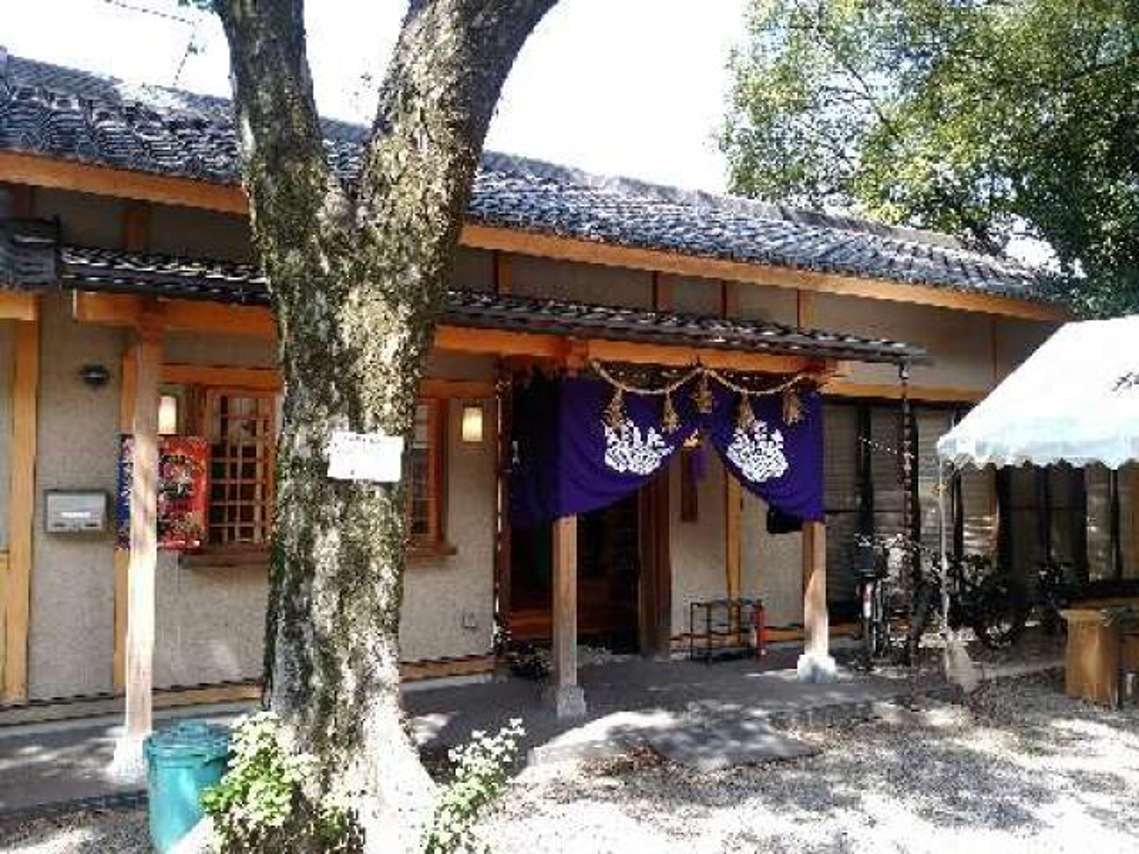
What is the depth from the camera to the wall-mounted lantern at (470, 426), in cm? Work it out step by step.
Opposite edges: (472, 404), (471, 443)
Real size parallel to the image plane ≈ 34.3 cm
Size in the image = sqrt((472 - 471)^2 + (443 - 404)^2) = 39 px
Focal length ≈ 990 px
Distance = focal length * real size / size in the image = 990 * 34.3 / 39 = 870.7 cm
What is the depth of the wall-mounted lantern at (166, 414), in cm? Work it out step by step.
Opposite edges: (168, 393), (168, 435)
Real size parallel to the image plane ≈ 30.6 cm
Size in the image = 435 - 393 = 42 px
Distance = focal length * real size / size in the image = 990 * 30.6 / 42 = 721.3 cm
